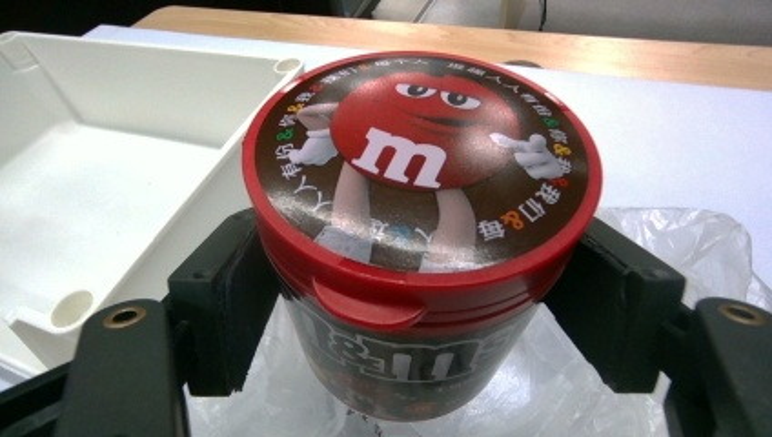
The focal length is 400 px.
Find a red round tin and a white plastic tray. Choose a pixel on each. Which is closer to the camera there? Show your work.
Red round tin: at (421, 162), depth ≈ 7.0 cm
White plastic tray: at (126, 113), depth ≈ 34.6 cm
Compare the depths: 7.0 < 34.6
Answer: red round tin
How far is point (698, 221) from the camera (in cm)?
14.4
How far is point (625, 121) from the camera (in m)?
0.293
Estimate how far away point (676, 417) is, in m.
0.063
